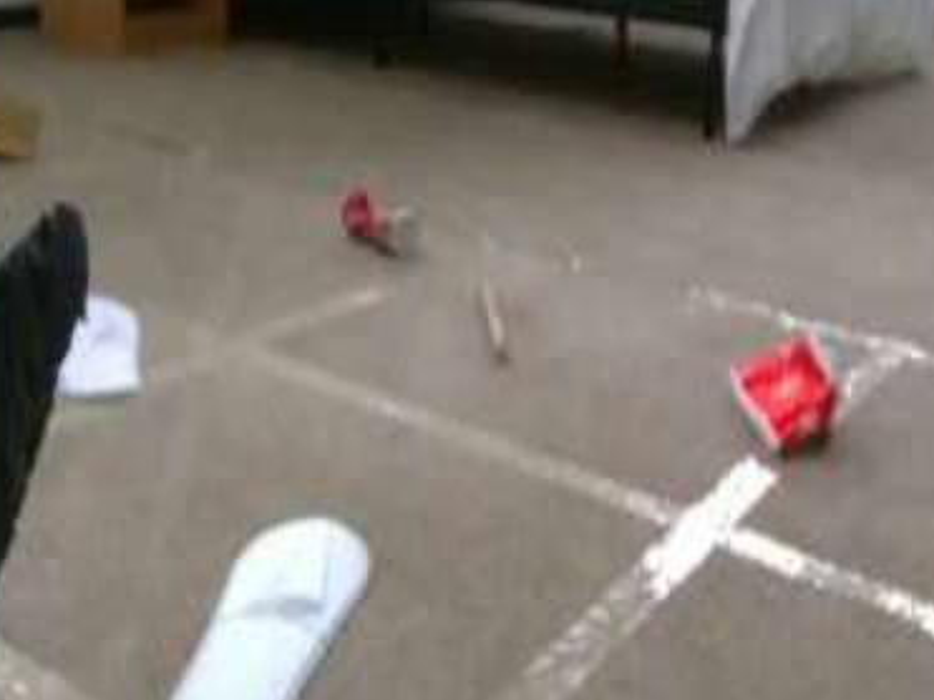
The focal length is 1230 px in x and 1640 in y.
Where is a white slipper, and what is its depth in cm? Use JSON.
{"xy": [300, 575], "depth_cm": 101.1}
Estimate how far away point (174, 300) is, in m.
1.61
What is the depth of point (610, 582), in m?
1.06
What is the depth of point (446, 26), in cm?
407.9
